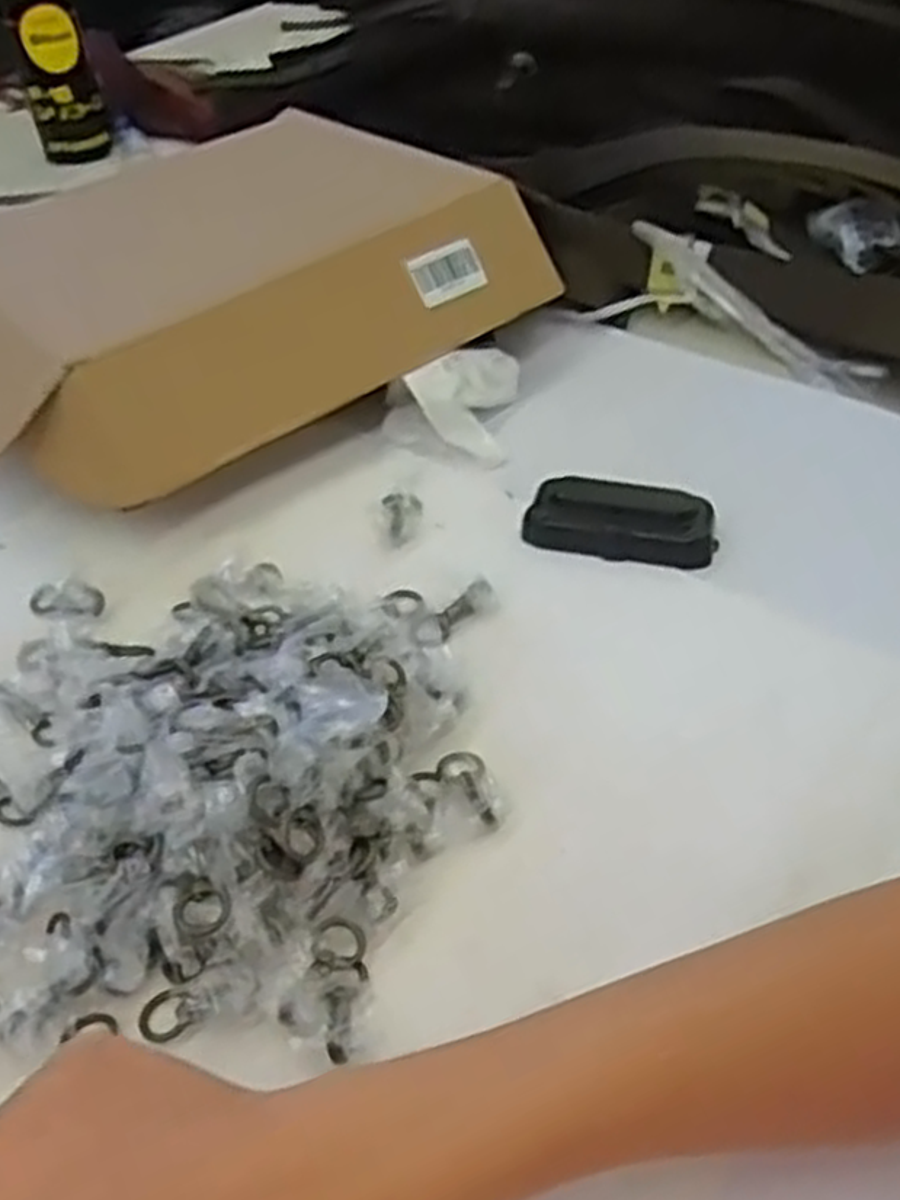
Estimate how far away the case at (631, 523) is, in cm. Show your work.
Edges: (523, 516), (717, 540)
Real span ≈ 11.2 cm
Span in the image = √((717 − 523)² + (540 − 516)²) = 195 px
Focal length ≈ 1070 px
Depth = focal length × real span ÷ span in the image = 1070 × 11.2 ÷ 195 = 61.5 cm
